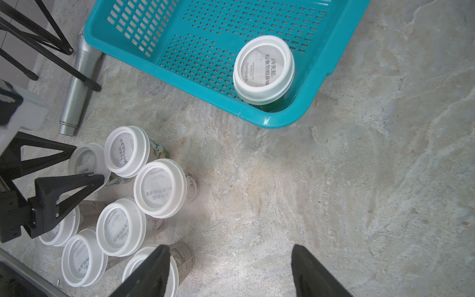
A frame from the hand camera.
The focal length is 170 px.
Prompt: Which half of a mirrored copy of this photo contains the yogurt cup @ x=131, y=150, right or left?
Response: Right.

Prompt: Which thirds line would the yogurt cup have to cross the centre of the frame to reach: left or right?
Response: Right.

